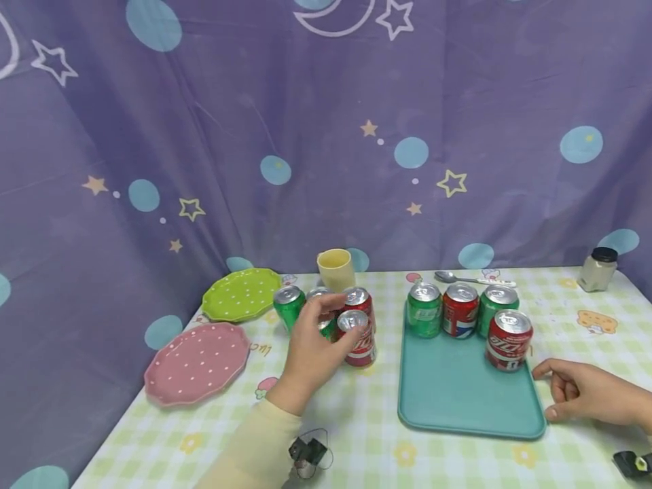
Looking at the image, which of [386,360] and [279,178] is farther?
[279,178]

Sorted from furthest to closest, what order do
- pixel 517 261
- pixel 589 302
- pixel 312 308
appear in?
pixel 517 261
pixel 589 302
pixel 312 308

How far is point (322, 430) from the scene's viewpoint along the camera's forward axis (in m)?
0.519

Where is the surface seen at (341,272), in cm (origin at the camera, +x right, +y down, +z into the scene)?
(3.6, 7.1, 74.0)

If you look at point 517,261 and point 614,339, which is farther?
point 517,261

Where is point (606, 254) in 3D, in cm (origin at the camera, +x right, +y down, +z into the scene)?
(55.5, 2.3, 58.4)

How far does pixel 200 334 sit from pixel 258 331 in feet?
0.405

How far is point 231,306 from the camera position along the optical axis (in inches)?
31.57

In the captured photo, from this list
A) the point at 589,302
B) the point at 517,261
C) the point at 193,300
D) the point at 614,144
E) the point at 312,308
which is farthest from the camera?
the point at 193,300

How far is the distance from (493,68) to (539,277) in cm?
50.7

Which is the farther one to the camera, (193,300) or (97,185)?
(193,300)

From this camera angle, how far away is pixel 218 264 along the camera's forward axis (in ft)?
2.977

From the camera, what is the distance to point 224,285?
0.875 metres

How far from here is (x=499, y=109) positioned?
1.944 feet

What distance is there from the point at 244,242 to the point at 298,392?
534 millimetres

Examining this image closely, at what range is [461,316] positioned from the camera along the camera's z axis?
0.569m

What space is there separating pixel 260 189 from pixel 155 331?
40.6 cm

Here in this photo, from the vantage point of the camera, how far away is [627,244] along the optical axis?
647 mm

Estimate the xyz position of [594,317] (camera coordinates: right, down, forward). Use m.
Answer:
(0.532, 0.161, 0.588)

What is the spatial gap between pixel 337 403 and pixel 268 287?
37.2cm

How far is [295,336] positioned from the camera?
45.1cm

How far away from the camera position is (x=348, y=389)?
0.569m

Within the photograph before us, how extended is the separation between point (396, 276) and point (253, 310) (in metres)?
0.353
